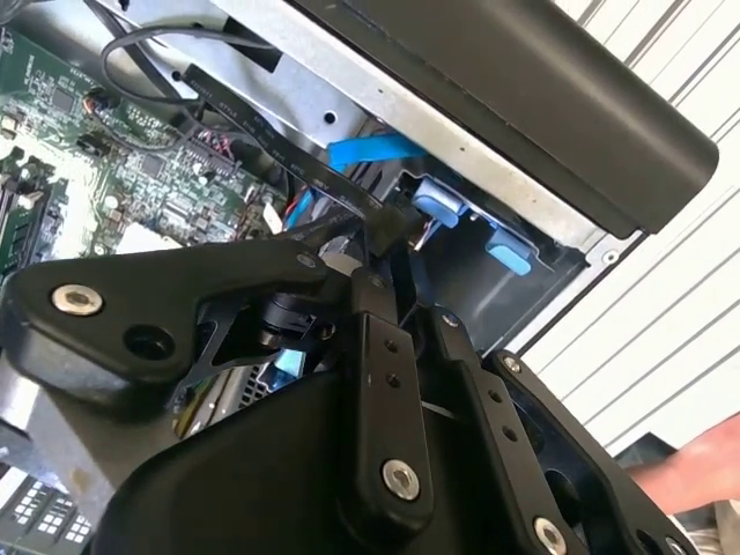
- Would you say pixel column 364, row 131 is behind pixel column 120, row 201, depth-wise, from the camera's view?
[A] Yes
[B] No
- B
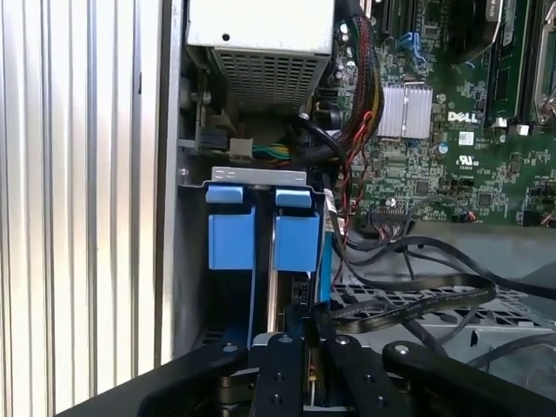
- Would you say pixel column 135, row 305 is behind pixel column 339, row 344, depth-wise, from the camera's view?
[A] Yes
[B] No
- A
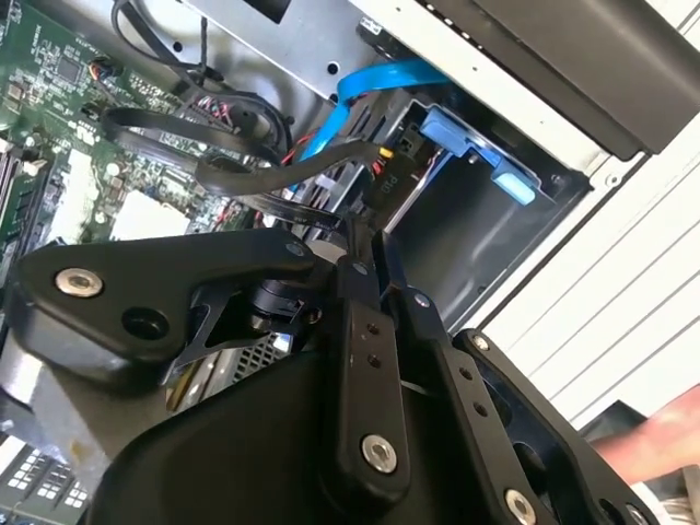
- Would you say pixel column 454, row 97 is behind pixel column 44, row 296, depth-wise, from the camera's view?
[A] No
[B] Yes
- B
